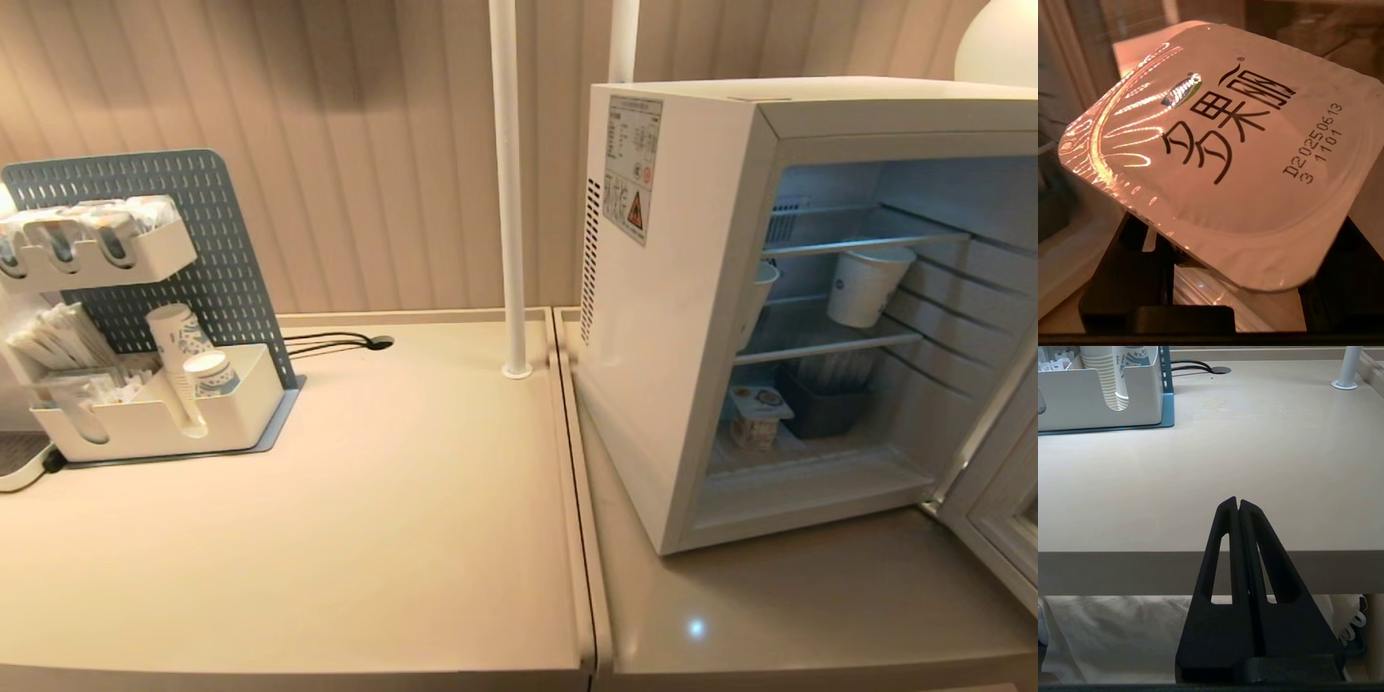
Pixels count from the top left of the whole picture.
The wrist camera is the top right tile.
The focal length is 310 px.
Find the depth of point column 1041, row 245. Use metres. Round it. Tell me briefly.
Point column 1041, row 245 has a depth from the camera of 0.49 metres.
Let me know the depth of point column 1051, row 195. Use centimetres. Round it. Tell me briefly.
The distance between the lens and point column 1051, row 195 is 49 centimetres.
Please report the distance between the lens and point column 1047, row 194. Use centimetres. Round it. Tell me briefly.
From where the picture was taken, point column 1047, row 194 is about 49 centimetres away.
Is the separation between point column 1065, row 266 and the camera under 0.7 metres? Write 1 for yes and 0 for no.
1
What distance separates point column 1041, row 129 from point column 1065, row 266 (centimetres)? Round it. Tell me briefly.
The straight-line distance between point column 1041, row 129 and point column 1065, row 266 is 21 centimetres.
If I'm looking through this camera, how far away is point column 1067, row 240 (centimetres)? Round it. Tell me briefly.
Point column 1067, row 240 sits 50 centimetres from the camera.
